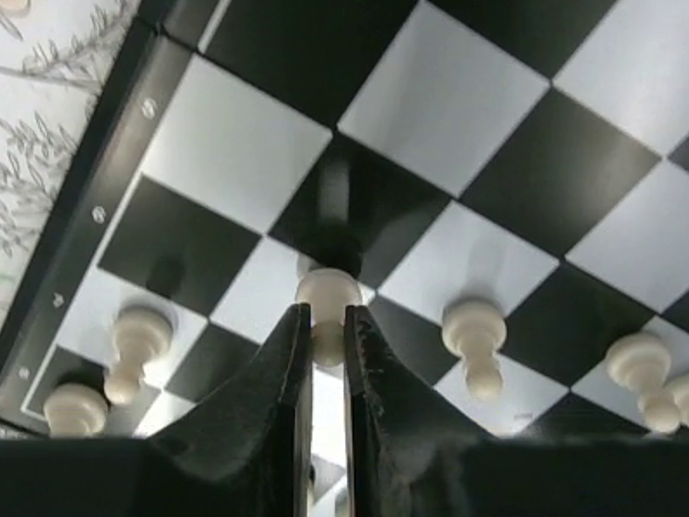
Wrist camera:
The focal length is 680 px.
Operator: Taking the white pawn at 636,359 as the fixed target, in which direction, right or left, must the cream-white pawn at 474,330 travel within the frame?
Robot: right
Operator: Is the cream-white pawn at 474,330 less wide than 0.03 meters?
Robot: yes
